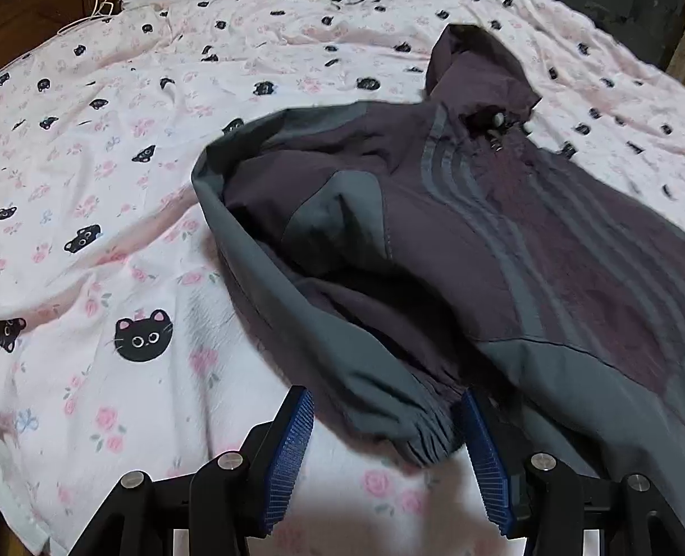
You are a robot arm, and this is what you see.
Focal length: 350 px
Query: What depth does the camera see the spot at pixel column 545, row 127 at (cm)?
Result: That's 39.5cm.
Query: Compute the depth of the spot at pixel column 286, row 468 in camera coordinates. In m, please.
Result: The spot at pixel column 286, row 468 sits about 0.085m away.
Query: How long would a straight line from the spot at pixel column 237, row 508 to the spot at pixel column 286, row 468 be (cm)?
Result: About 2.4cm, straight-line.
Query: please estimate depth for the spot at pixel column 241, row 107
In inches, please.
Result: I'd estimate 13.0in.
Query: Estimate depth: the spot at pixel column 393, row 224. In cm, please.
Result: I'd say 15.2cm.
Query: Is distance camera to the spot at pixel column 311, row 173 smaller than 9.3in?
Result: yep
